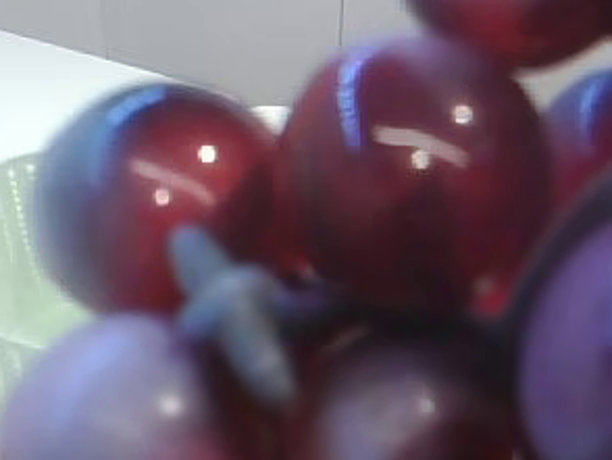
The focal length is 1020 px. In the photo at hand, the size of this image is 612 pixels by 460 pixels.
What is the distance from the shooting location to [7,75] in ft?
2.931

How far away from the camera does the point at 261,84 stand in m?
1.499

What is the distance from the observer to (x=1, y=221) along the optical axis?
1.866 feet

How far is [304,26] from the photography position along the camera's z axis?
4.638ft

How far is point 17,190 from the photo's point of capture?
1.883 feet

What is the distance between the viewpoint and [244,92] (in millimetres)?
1518

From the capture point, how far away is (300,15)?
140.9cm
